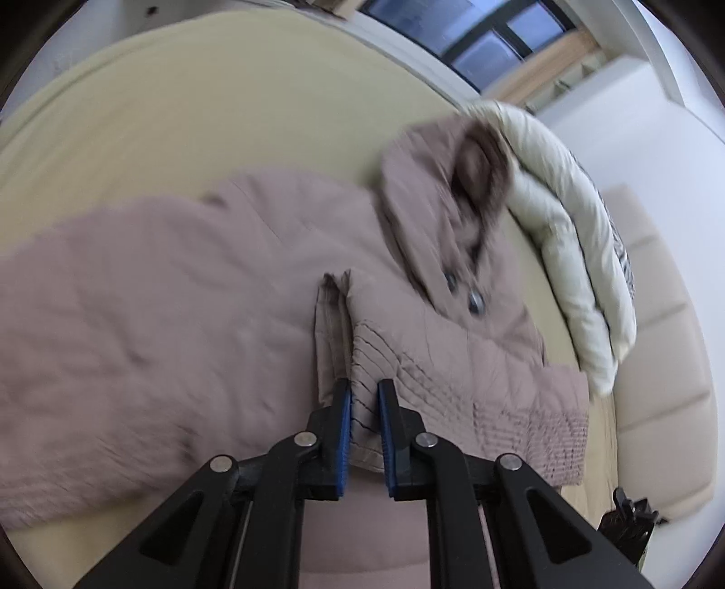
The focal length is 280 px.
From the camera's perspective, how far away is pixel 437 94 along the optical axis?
3.084 ft

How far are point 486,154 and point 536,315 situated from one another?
0.33 m

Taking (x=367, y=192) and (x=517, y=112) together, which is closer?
(x=367, y=192)

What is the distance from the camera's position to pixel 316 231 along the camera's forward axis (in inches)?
7.69

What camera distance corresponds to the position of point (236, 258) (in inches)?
6.03

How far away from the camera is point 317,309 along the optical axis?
17.2cm

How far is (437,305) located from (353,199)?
11.6cm

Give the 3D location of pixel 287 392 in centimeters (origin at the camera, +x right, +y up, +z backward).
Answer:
(-4.2, -4.3, -14.5)

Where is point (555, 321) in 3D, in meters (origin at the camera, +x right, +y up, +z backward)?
(0.462, -0.017, -0.559)

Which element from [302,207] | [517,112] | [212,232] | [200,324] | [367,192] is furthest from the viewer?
[517,112]

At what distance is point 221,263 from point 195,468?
4.44 inches

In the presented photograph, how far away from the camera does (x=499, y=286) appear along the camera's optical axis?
0.32 meters

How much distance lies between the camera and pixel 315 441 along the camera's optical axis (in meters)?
0.07

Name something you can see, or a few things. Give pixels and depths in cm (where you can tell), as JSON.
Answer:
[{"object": "beige bed sheet", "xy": [181, 113], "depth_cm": 19.3}, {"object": "padded beige cushion", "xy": [657, 363]}, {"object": "taupe puffer jacket", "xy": [181, 317], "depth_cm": 12.3}, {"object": "rolled white duvet", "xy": [566, 249], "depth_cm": 57.6}]

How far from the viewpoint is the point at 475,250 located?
0.34 m

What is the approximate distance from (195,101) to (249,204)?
213 mm

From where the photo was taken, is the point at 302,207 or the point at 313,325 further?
the point at 302,207

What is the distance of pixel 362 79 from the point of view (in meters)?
0.51
